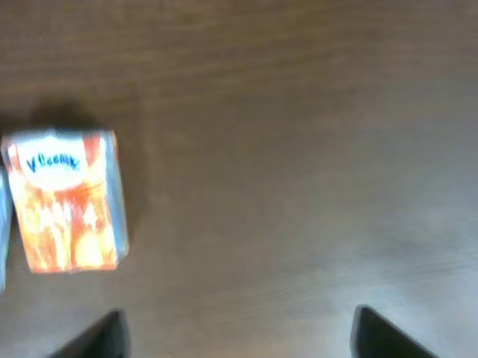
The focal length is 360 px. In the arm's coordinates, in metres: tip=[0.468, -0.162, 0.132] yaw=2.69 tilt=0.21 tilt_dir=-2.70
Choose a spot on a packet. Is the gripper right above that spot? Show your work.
Packet: at (60, 161)
Going straight down, the gripper lands at: (212, 191)
Gap right in the picture: about -0.078 m
Gap up in the picture: about 0.026 m
Picture right, in the arm's axes = (cos(yaw), sin(yaw)) = (cos(2.69), sin(2.69)) = (-0.900, 0.436)
Picture up, in the arm's axes = (-sin(yaw), cos(yaw)) = (-0.436, -0.900)
Move = gap right * picture right + gap up * picture up = -0.078 * (-0.900, 0.436) + 0.026 * (-0.436, -0.900) = (0.059, -0.057) m
New position = tip + move = (0.468, -0.162) + (0.059, -0.057) = (0.527, -0.219) m
Distance to move = sqrt(0.059^2 + (-0.057)^2) = 0.082 m
Lined up (within 0.02 m)? 0.082 >= 0.02, so no
